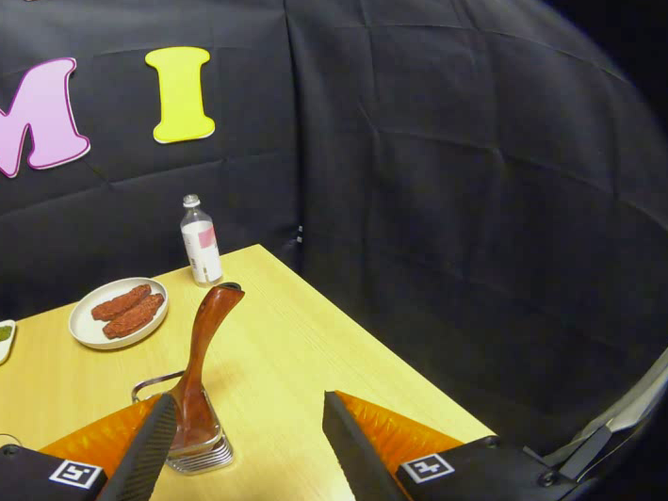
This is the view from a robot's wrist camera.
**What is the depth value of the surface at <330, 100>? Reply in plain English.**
Maybe 29.8 in.

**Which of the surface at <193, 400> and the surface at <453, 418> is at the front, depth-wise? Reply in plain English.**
The surface at <193, 400> is in front.

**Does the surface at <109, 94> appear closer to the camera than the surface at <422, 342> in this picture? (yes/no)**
yes

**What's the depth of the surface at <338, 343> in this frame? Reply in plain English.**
It's roughly 16.6 in from the lens.

